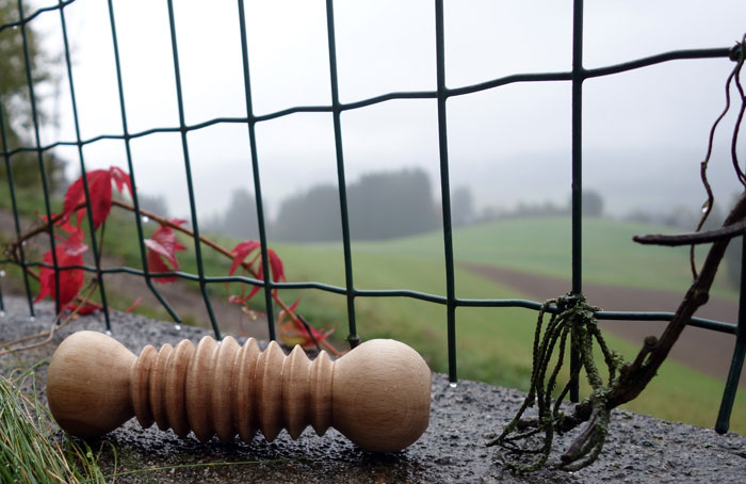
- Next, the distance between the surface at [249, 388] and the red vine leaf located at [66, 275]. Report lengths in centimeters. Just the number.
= 35.7
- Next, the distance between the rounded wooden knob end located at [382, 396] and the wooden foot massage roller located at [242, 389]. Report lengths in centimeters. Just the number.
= 6.3
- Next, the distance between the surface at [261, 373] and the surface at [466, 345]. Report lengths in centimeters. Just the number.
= 45.1
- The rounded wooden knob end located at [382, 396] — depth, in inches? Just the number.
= 11.2
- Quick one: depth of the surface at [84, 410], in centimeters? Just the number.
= 31.9
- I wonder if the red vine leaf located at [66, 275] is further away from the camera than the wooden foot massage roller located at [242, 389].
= Yes
